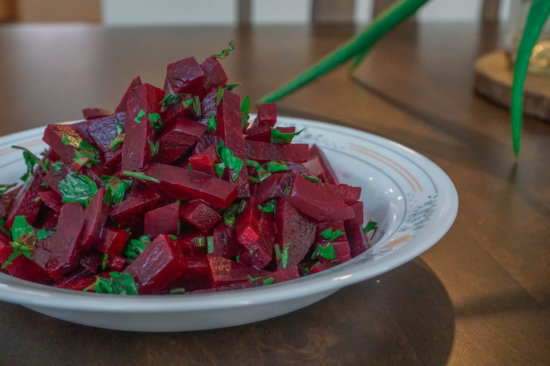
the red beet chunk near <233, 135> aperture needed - 1 cm
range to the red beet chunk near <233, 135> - 36 cm
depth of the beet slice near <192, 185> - 33 cm
